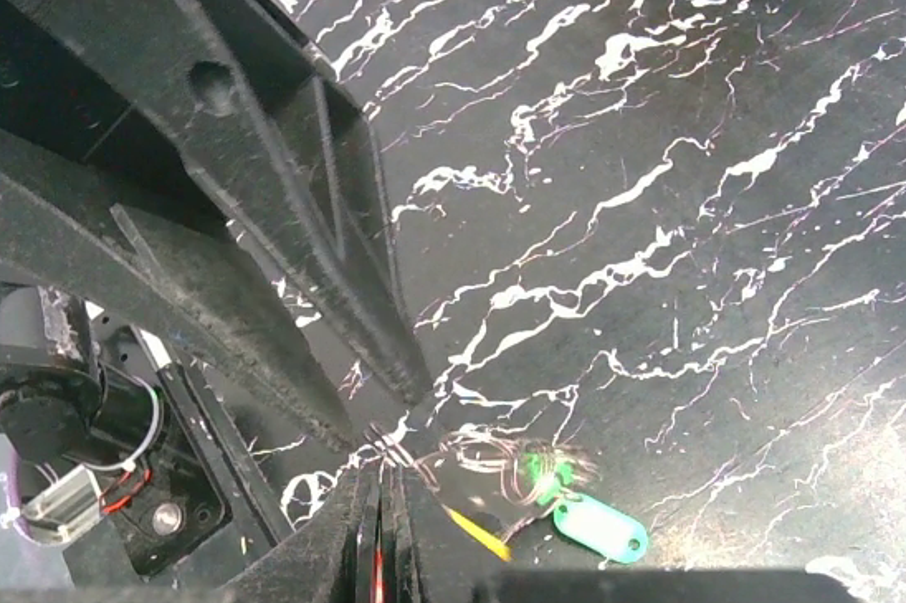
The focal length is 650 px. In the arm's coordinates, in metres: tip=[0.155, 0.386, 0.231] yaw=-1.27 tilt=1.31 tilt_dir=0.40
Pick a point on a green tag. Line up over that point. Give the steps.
Green tag: at (591, 522)
Spot straight below the gripper: (505, 583)
Error right in the image ≈ 0.046 m
Error up in the image ≈ 0.028 m
Image right, in the arm's axes = (cos(yaw), sin(yaw)) = (cos(-1.27), sin(-1.27)) = (0.296, -0.955)
Image up, in the arm's axes = (-sin(yaw), cos(yaw)) = (0.955, 0.296)
Move = error right * image right + error up * image up = 0.046 * (0.296, -0.955) + 0.028 * (0.955, 0.296) = (0.040, -0.036) m
Target = tip + move = (0.155, 0.386) + (0.040, -0.036) = (0.195, 0.350) m
Distance to move = sqrt(0.040^2 + (-0.036)^2) = 0.054 m
Already lined up (within 0.02 m)? 0.054 >= 0.02, so no
